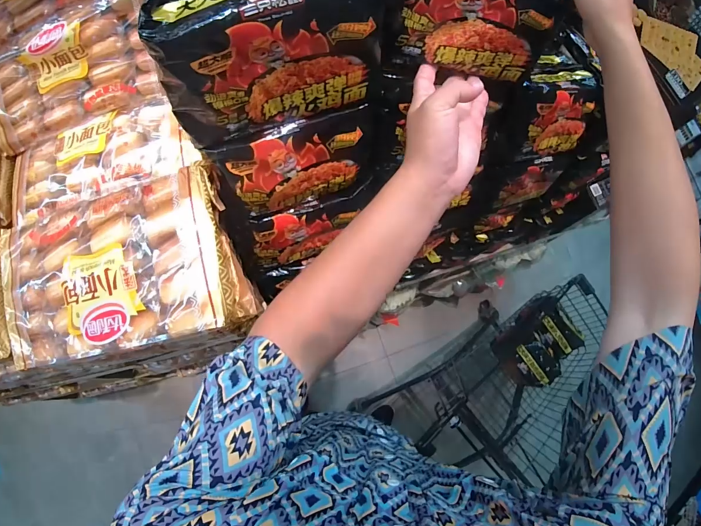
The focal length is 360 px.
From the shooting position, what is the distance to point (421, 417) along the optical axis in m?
1.515

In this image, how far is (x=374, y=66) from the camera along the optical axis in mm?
310

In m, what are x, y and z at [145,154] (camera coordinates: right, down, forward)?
(-0.280, -0.145, 0.416)

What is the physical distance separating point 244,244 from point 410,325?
1223 millimetres

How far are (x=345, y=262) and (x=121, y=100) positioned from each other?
403mm

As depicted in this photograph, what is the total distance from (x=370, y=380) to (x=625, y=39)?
1443 mm

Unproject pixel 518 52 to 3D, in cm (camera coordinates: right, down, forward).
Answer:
(17.9, -22.5, 30.6)

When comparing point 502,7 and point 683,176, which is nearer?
point 683,176

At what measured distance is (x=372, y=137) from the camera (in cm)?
41.3

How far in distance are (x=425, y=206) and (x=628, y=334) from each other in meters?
0.212

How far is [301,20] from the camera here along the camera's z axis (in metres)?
0.230

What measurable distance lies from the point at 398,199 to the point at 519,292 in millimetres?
1716

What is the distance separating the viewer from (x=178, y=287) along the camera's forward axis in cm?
35.6

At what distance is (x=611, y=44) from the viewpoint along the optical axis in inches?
8.19

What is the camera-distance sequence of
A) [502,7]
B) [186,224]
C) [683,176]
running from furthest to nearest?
1. [186,224]
2. [502,7]
3. [683,176]

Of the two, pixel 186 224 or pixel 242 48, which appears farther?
pixel 186 224

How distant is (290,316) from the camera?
335 mm

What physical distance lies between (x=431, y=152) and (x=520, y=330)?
925mm

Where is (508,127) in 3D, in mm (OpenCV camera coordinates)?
(229, -197, 463)

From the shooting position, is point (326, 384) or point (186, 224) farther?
point (326, 384)

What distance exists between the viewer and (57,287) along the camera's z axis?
321 mm

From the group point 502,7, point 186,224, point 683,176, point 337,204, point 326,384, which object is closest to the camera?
point 683,176

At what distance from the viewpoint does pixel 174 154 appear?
1.485 ft
